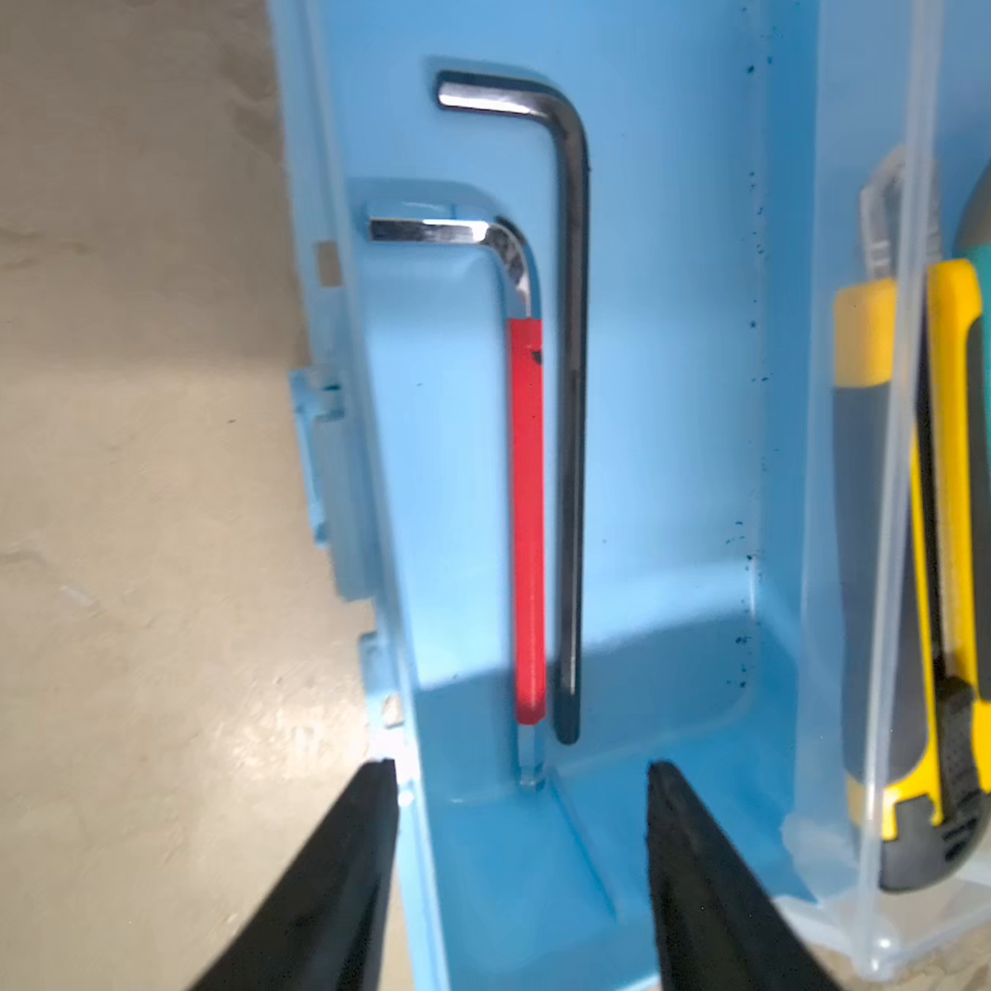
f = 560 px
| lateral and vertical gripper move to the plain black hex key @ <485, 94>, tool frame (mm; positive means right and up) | (-7, 109) |
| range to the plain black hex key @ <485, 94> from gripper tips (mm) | 168 |
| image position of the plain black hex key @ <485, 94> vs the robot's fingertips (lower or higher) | higher |
